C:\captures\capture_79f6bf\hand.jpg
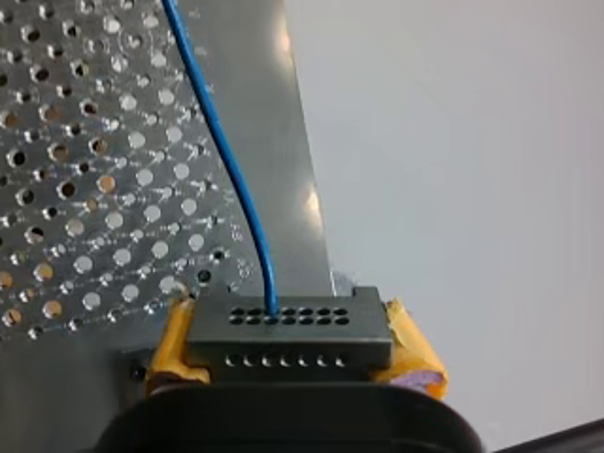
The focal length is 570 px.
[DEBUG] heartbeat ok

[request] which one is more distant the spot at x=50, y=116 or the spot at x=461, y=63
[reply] spot at x=461, y=63
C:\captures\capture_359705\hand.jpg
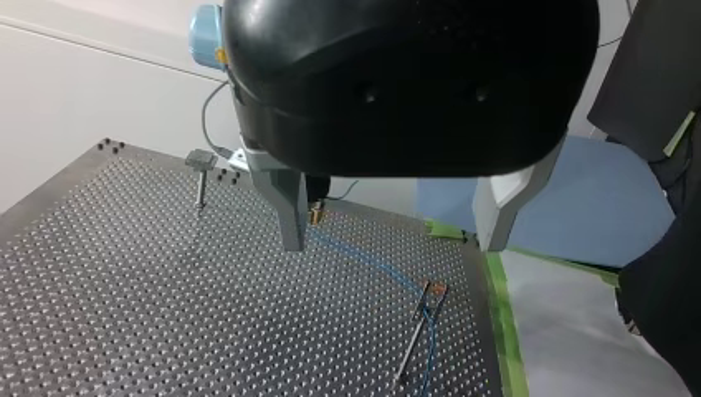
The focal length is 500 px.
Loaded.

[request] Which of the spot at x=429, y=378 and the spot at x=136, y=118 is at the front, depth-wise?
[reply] spot at x=429, y=378
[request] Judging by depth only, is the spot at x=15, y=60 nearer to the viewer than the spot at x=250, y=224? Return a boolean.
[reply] false
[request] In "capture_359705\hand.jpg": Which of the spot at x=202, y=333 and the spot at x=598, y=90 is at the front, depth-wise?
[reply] spot at x=202, y=333
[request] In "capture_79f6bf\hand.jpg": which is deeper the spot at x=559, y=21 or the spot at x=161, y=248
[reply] spot at x=559, y=21
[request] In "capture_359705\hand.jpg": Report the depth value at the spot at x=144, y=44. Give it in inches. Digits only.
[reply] 57.9
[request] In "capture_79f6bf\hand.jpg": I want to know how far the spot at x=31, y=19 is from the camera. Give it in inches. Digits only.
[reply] 11.1
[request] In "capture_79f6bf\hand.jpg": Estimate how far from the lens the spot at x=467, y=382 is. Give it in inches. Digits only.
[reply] 15.5
